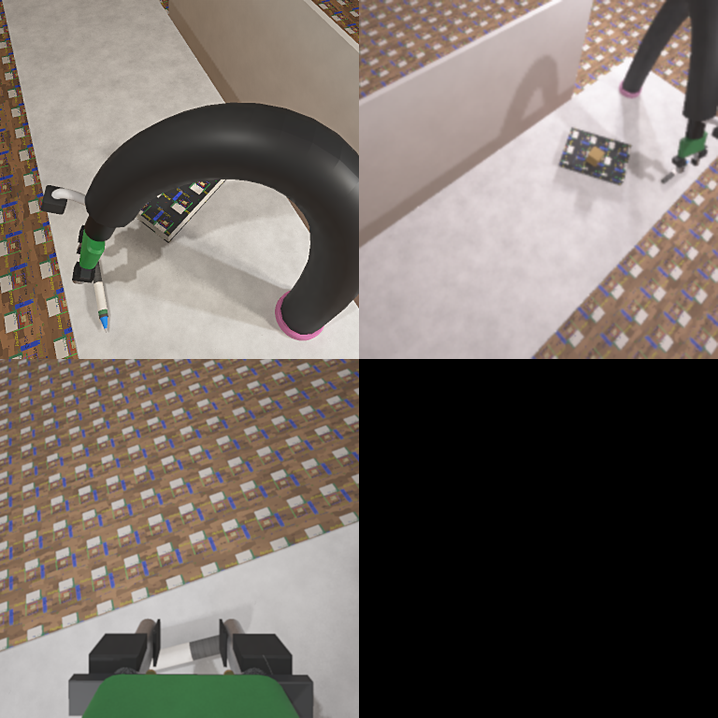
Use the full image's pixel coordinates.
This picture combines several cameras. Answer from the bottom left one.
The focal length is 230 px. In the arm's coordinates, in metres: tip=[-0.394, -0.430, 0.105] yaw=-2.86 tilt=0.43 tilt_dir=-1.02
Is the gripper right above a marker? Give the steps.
Marker: at (187, 652)
Spot straight below the gripper: (200, 631)
Offset right in the image: about -0.011 m
Offset up in the image: about -0.019 m
Image right, in the arm's axes = (cos(yaw), sin(yaw)) = (cos(-2.86), sin(-2.86)) = (-0.961, -0.278)
Image up, in the arm's axes = (-sin(yaw), cos(yaw)) = (0.278, -0.961)
Move = offset right * image right + offset up * image up = -0.011 * (-0.961, -0.278) + (-0.019) * (0.278, -0.961) = (0.005, 0.021) m
Target = tip + move = (-0.394, -0.430) + (0.005, 0.021) = (-0.389, -0.409) m
Distance to move = sqrt(0.005^2 + 0.021^2) = 0.022 m
Lined up (within 0.02 m)? 0.022 >= 0.02, so no
